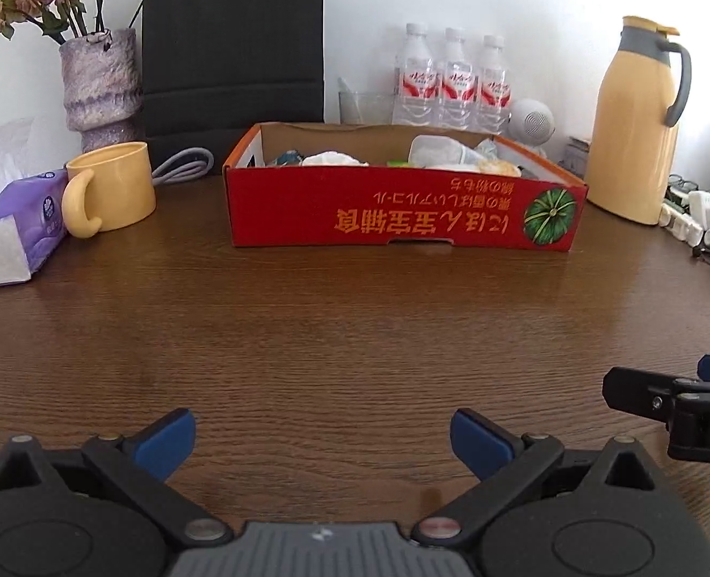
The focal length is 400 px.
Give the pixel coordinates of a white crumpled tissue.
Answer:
(334, 159)

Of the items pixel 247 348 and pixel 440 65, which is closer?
pixel 247 348

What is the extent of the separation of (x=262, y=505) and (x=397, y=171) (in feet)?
0.828

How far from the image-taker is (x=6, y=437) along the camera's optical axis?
144mm

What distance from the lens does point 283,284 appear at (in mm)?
285

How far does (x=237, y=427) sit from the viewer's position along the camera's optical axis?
0.176 meters

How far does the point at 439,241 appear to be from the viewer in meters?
0.358

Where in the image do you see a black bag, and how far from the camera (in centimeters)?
[232,50], 44.8 centimeters

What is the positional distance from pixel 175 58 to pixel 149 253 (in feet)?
1.032

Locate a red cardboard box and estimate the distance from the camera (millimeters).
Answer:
(401, 217), 330 millimeters

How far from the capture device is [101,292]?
267 millimetres

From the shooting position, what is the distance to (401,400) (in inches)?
7.80

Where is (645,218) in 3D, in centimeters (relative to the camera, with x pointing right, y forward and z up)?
(43.6, 47.8, 11.0)

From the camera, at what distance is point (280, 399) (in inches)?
7.63

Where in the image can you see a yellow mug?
[111,195]

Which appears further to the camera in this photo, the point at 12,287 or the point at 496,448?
the point at 12,287

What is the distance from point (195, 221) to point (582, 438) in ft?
1.244

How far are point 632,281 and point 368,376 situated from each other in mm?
300

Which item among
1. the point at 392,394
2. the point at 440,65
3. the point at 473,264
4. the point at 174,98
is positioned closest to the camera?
the point at 392,394

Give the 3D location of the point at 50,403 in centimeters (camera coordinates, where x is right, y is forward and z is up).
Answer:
(-17.1, 17.1, -6.3)

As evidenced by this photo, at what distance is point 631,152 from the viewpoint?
0.449m
